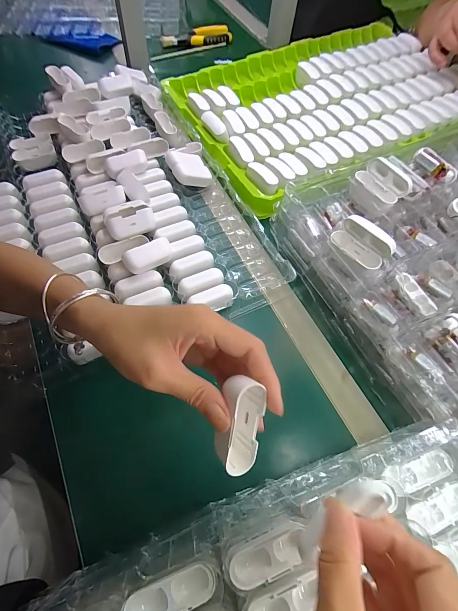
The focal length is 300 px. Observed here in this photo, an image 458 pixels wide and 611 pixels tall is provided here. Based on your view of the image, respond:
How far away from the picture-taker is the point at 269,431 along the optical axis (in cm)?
35.7

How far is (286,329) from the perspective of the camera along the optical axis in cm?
39.9

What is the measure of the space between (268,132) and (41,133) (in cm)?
39.0

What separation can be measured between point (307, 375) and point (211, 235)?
9.64 inches

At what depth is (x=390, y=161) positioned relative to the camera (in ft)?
1.346

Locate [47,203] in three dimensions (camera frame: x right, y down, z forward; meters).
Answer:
(-0.272, -0.149, 0.442)

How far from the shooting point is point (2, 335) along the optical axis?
0.355 meters

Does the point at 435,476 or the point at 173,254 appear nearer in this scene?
the point at 435,476

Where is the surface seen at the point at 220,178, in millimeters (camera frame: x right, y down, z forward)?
(-17, -208, 524)

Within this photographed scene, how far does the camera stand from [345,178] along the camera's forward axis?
1.449 ft

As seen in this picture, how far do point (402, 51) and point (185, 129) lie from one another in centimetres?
48.5

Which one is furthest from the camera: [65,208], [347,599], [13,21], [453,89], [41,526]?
[13,21]

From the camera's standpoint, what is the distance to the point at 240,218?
0.478 m

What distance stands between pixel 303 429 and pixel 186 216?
331 millimetres

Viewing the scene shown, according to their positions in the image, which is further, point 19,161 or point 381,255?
point 19,161

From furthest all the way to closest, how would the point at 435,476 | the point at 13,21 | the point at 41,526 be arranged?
the point at 13,21
the point at 41,526
the point at 435,476

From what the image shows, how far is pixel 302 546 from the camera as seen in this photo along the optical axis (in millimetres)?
169

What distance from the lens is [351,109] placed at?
59.2 cm

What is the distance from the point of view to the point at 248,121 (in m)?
0.567

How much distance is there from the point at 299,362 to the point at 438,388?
0.471 ft

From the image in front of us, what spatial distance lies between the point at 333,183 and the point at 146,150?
29.9 cm

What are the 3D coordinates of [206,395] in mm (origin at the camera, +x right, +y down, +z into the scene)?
(-15, 60, 190)

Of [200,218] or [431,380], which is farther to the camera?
[200,218]
